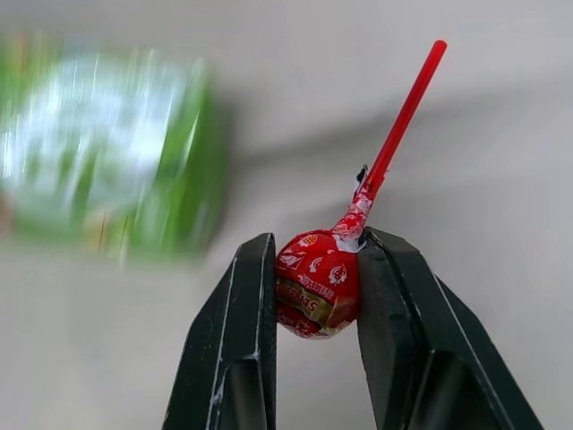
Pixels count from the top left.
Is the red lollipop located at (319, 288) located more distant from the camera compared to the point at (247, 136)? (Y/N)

N.

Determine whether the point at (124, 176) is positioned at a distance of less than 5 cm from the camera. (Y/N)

N.

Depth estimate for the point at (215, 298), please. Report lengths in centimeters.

Roughly 7.1 cm.

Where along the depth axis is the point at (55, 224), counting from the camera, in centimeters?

Roughly 10.3 cm.

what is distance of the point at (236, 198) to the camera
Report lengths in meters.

Roughly 0.138 m.

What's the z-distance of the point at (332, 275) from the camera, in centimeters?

Roughly 8.3 cm.

